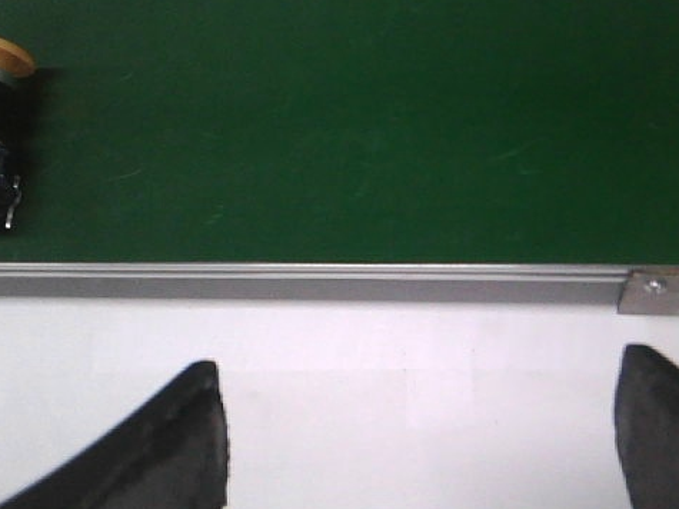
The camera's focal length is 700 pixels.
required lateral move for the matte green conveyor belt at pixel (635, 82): Right
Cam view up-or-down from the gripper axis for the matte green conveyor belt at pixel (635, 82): Up
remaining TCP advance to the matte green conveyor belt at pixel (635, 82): 17.0 cm
